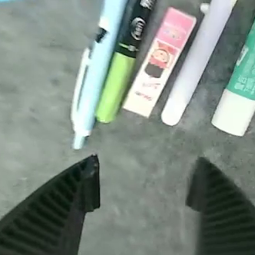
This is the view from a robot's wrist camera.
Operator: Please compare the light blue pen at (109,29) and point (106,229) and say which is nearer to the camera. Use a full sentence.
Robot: Between the light blue pen at (109,29) and point (106,229), the one closer to the camera is the light blue pen at (109,29).
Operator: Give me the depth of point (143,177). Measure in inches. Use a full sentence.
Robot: The estimated depth of point (143,177) from the camera is 8.7 inches.
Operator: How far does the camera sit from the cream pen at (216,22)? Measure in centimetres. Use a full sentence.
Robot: The cream pen at (216,22) appears at a camera distance of 18.7 centimetres.
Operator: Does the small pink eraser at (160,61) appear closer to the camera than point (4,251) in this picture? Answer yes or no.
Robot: no
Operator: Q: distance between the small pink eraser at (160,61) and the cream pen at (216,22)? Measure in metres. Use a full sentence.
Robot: The Euclidean distance from the small pink eraser at (160,61) to the cream pen at (216,22) measures 0.037 metres.
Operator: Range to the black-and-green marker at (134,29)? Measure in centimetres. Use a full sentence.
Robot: The distance from the camera to the black-and-green marker at (134,29) is 19.0 centimetres.
